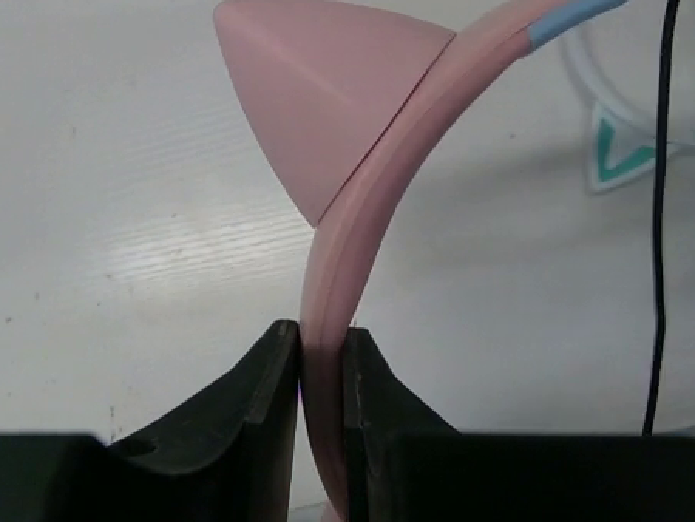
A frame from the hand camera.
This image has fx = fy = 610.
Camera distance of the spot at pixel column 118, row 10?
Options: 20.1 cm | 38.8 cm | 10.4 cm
38.8 cm
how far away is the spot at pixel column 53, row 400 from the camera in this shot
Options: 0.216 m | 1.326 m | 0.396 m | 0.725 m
0.396 m
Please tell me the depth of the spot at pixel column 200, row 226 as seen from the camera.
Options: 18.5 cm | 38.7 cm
38.7 cm
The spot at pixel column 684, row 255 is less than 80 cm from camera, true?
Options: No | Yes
Yes
